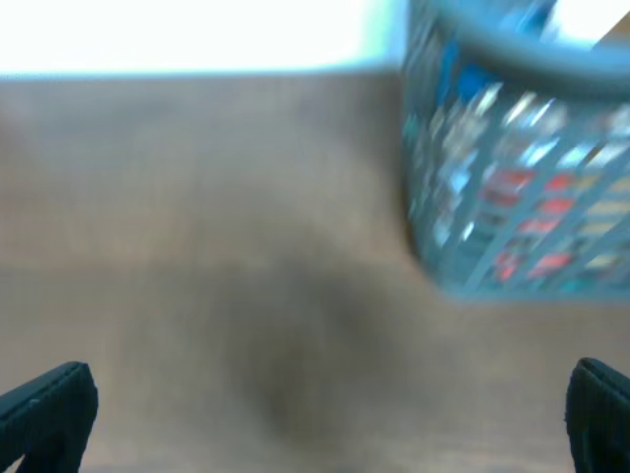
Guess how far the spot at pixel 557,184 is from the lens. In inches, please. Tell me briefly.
Looks like 10.1 inches.
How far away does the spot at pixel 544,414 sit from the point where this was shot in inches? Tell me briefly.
Close to 14.0 inches.
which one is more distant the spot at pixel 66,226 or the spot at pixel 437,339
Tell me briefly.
The spot at pixel 66,226, by depth.
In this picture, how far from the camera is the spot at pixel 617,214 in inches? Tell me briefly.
11.1 inches from the camera.
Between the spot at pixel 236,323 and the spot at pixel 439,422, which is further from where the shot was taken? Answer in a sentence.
The spot at pixel 236,323 is farther.
